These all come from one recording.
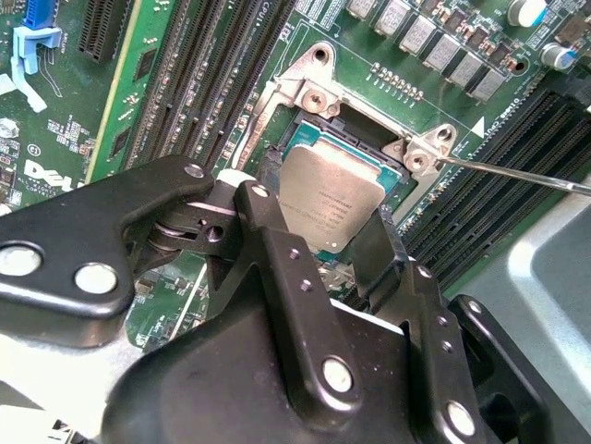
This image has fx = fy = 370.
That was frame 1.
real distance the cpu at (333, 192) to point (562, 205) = 10.1 centimetres
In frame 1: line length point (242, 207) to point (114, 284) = 4.7 centimetres
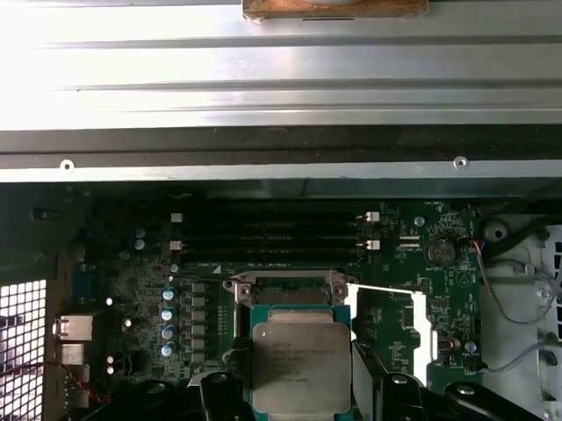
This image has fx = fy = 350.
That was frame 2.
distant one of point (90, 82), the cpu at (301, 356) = point (90, 82)
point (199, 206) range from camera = 27.0 centimetres
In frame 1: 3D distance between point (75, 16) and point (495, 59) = 14.2 centimetres
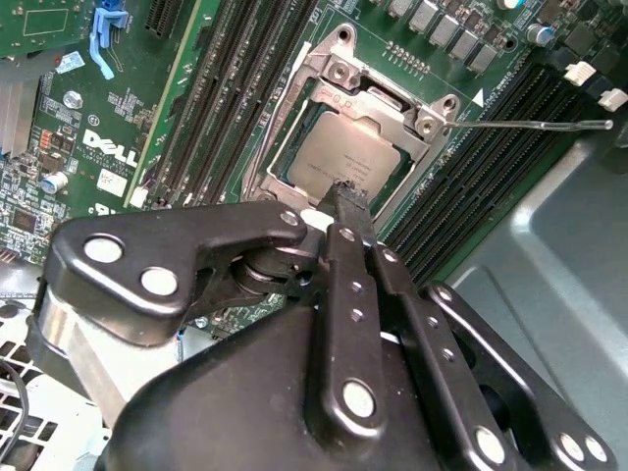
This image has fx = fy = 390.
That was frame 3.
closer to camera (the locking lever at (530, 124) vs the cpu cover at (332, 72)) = the locking lever
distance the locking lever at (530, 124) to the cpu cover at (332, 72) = 7.8 centimetres
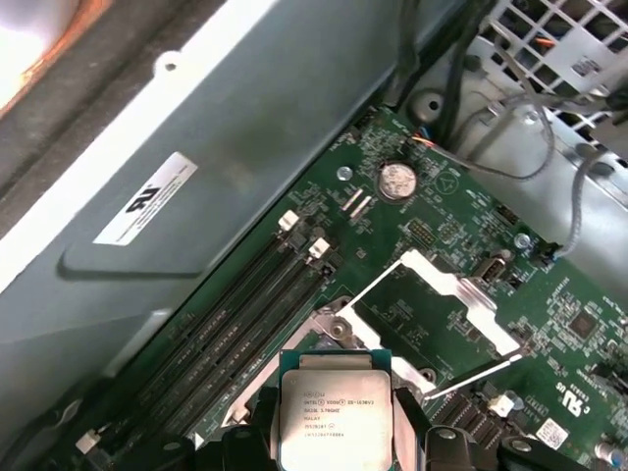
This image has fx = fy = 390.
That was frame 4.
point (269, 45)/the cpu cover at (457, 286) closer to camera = point (269, 45)
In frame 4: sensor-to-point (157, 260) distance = 13.6 centimetres
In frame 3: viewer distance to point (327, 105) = 16.9 centimetres
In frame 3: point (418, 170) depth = 18.9 centimetres
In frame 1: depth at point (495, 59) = 12.4 centimetres
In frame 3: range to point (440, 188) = 19.2 centimetres
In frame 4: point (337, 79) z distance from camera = 15.2 centimetres
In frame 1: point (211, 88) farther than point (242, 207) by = 2.6 centimetres
